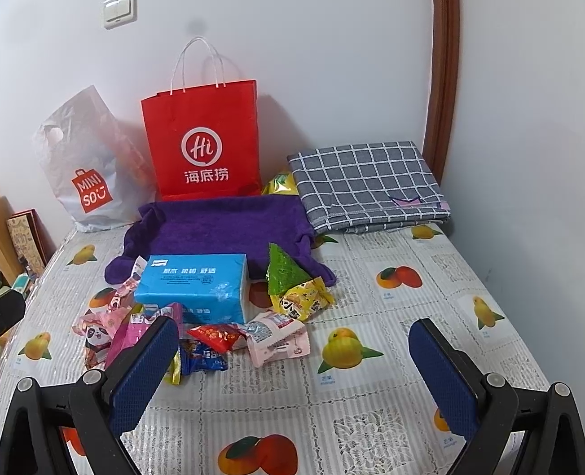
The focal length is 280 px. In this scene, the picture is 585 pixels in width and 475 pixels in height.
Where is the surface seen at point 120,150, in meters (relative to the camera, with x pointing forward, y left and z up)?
(0.475, 0.356, 0.181)

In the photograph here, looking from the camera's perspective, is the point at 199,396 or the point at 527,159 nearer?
the point at 199,396

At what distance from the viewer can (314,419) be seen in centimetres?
25.4

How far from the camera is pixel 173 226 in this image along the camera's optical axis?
550 millimetres

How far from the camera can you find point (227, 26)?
18.36 inches

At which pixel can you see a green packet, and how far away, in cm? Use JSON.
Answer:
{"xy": [282, 270], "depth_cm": 37.0}

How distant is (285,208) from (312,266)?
7.33 inches

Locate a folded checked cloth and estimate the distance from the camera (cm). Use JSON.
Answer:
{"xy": [367, 186], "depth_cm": 59.5}

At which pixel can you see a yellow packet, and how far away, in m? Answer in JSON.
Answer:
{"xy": [302, 301], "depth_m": 0.353}

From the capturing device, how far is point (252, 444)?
0.749 feet

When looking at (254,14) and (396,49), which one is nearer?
(254,14)

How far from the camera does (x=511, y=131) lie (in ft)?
1.327

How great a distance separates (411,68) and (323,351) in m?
0.673

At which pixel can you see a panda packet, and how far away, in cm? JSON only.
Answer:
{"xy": [97, 336], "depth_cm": 27.9}

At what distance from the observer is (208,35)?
0.472 meters

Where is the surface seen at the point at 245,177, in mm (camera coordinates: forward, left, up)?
(560, 97, 125)

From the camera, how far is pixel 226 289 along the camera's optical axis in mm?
338

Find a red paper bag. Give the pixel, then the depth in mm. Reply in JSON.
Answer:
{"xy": [204, 142], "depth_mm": 501}

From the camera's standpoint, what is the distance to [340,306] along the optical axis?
38.7 centimetres

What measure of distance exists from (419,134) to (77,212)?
2.924ft

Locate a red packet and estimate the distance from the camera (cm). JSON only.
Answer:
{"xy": [217, 337], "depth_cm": 30.2}

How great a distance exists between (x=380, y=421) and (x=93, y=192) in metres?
0.659

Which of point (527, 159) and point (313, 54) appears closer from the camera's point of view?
point (527, 159)
